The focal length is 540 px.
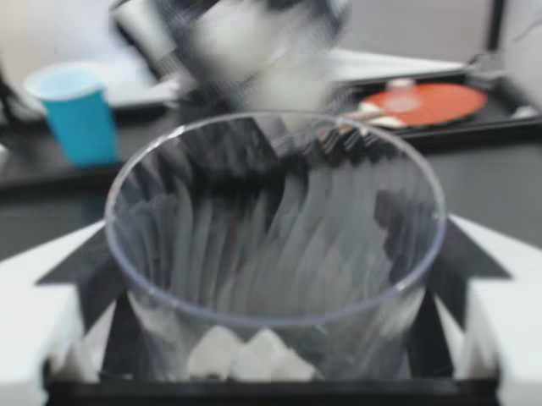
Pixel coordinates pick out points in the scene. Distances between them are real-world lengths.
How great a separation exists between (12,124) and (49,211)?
235mm

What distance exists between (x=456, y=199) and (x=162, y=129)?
0.422 meters

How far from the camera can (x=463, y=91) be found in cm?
79.7

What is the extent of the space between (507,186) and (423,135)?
128 millimetres

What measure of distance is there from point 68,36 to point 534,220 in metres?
0.760

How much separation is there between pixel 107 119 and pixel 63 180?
94 mm

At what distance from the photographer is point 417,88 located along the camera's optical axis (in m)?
0.829

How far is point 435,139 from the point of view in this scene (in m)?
0.704

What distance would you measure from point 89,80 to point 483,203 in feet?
1.649

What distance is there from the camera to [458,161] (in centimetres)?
67.7

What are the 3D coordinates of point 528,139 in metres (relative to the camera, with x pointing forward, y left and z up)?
(0.707, -0.342, 0.093)

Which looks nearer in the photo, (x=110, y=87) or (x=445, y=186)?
(x=445, y=186)

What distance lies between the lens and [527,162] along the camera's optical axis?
2.178ft

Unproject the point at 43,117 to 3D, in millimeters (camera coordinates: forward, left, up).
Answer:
(810, 338, 141)

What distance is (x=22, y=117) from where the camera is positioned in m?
0.800

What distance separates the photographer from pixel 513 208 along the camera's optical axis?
590mm

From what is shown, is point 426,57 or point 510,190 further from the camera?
point 426,57

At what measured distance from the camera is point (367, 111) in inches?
29.92

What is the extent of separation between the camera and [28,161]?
0.731 metres

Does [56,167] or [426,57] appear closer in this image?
[56,167]

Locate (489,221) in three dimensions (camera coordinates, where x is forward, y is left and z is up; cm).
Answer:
(57.4, -23.6, -1.1)
